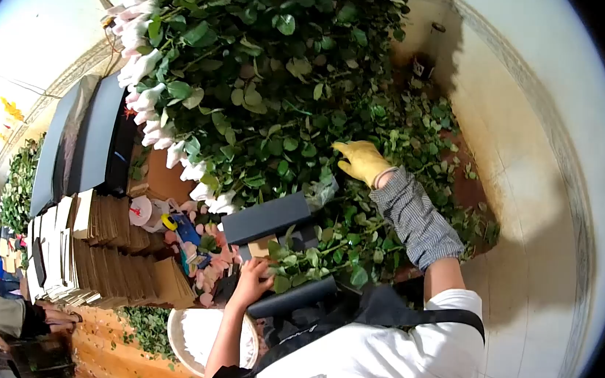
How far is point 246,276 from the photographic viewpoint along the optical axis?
19.80 inches

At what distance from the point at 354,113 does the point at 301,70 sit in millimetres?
230

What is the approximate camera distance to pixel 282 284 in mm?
501

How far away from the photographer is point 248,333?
103.3 centimetres

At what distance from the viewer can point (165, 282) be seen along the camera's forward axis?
23.31 inches

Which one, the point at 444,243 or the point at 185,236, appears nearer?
the point at 444,243

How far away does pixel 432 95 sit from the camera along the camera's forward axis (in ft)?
3.004

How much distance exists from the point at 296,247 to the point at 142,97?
1.716 feet

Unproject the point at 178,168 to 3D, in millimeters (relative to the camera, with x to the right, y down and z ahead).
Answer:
(-405, -71, 656)

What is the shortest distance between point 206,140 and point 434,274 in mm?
563

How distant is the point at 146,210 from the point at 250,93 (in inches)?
17.98

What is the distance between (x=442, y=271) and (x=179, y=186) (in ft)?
2.494

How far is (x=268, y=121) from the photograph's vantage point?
1.962ft

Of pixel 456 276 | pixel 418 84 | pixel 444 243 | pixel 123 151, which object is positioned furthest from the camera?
pixel 418 84

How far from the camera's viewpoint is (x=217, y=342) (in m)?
0.390

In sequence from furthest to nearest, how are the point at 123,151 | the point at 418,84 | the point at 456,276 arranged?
the point at 418,84 → the point at 123,151 → the point at 456,276

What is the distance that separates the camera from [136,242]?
0.545 metres

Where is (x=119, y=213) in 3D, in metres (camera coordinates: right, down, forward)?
(-0.542, 0.069, 0.504)

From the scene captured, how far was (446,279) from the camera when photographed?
301mm

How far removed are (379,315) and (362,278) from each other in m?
0.209

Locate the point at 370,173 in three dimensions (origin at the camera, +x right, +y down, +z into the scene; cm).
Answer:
(14.1, -3.2, 45.2)

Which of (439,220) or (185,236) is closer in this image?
(439,220)
